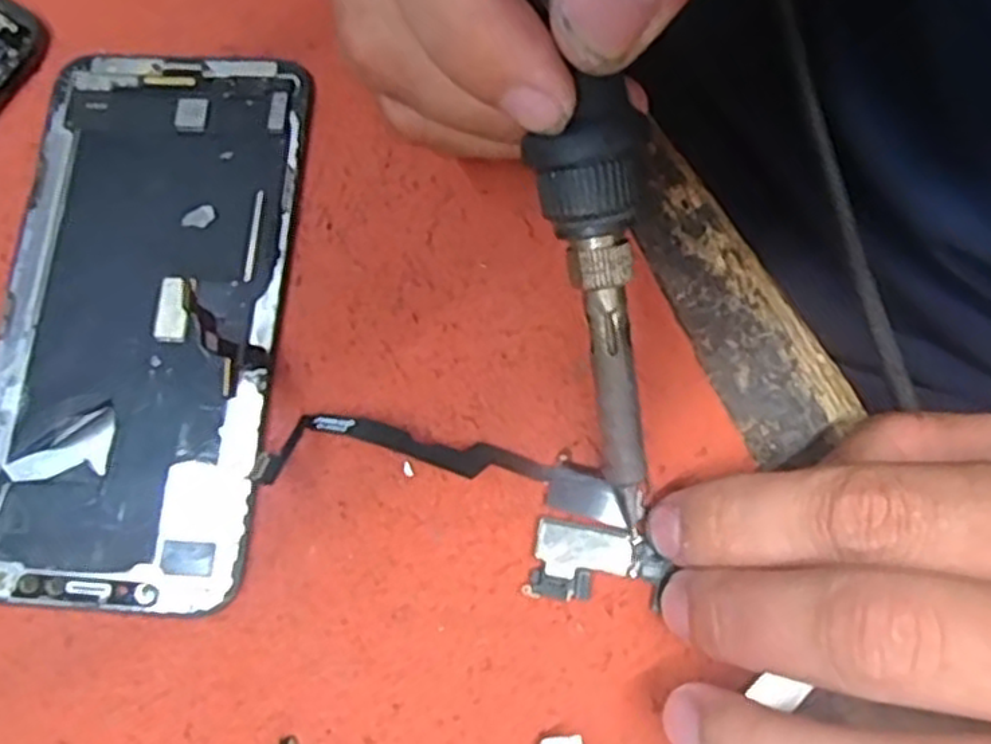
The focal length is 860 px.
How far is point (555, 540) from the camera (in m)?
0.187
